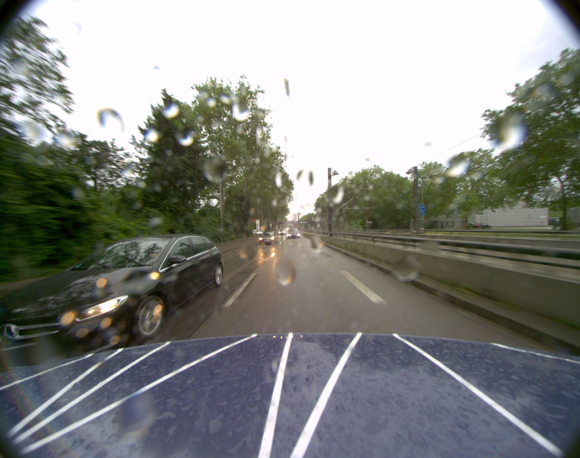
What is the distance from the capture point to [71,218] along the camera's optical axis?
7.75 metres

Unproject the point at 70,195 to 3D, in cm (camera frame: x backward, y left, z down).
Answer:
(-764, 830, -134)

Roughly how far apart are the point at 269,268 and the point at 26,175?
8.74 meters

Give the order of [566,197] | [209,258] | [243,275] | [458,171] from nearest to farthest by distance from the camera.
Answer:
[209,258]
[243,275]
[566,197]
[458,171]

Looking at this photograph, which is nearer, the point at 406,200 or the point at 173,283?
the point at 173,283

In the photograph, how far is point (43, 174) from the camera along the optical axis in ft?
23.4

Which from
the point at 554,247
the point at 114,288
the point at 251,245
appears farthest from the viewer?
the point at 251,245

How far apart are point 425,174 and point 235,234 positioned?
54249mm

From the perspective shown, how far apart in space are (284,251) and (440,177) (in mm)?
50225

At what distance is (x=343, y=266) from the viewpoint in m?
8.35

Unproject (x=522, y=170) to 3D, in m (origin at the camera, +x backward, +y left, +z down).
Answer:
(-26.46, -30.06, -7.82)

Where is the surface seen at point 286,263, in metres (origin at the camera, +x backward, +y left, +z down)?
(-9.71, 0.22, 1.55)

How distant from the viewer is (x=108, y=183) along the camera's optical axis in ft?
51.3

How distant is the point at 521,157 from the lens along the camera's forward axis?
22770mm

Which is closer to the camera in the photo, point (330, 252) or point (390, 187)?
point (330, 252)

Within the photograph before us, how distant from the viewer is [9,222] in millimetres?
6294

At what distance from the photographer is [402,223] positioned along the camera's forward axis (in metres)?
70.6

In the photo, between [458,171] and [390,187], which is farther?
[390,187]

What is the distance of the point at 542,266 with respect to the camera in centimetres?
288

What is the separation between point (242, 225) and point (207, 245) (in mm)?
30063

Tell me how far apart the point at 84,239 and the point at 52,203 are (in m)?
1.80

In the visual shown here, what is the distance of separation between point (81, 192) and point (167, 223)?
6171 millimetres

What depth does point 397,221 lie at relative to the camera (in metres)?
68.5
